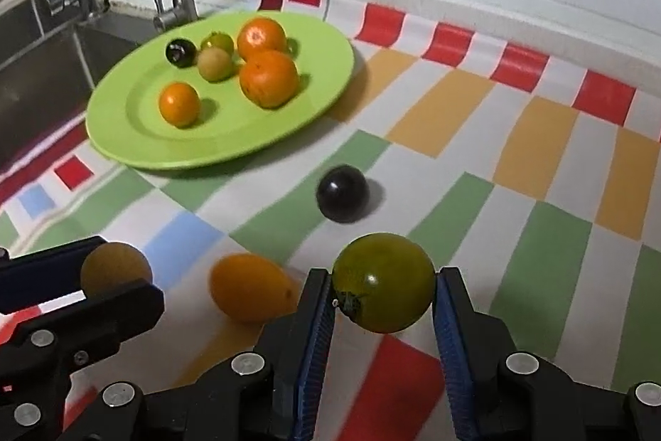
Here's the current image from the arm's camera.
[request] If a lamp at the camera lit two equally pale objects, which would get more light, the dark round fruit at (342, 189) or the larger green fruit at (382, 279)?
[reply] the larger green fruit
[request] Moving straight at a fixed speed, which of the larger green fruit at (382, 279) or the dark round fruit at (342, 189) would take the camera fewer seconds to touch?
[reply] the larger green fruit
